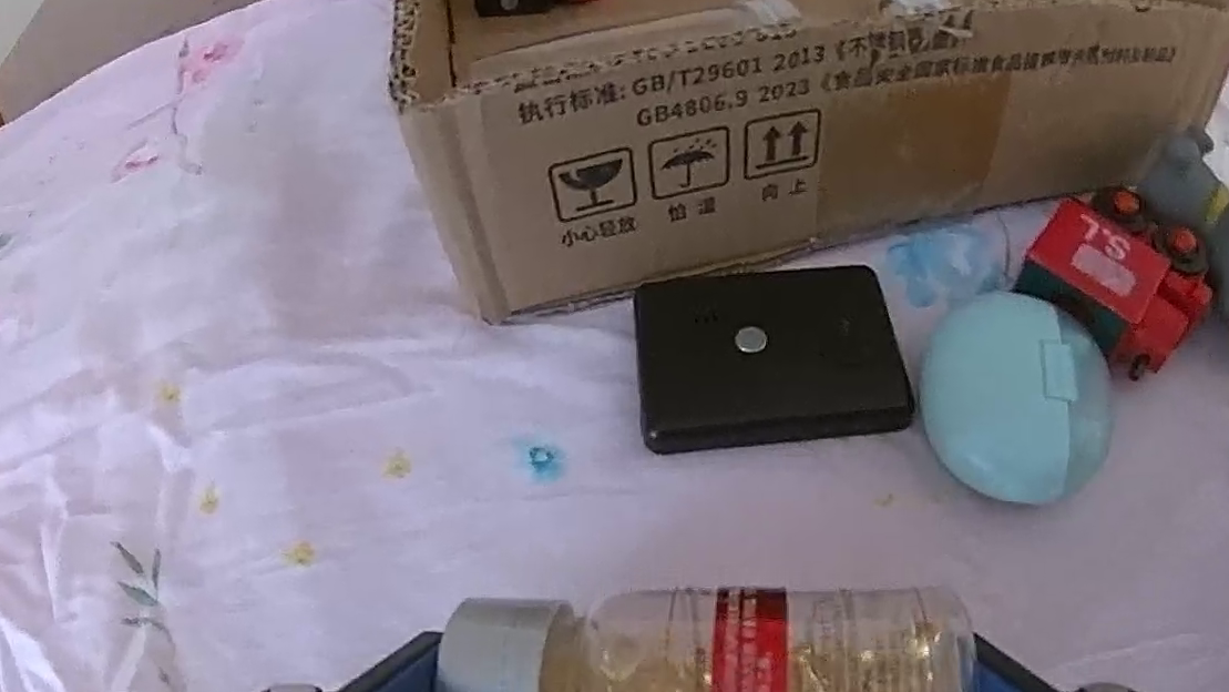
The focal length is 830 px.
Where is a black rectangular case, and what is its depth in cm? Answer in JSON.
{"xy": [768, 358], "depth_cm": 20.6}
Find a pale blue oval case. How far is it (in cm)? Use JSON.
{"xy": [1017, 395], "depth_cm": 18.5}
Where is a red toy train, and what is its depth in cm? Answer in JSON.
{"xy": [1116, 281], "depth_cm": 19.7}
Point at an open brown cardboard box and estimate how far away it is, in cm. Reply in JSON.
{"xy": [822, 145], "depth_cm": 20.0}
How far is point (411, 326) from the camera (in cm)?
22.0
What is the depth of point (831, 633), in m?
0.13
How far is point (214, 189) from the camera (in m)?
0.25
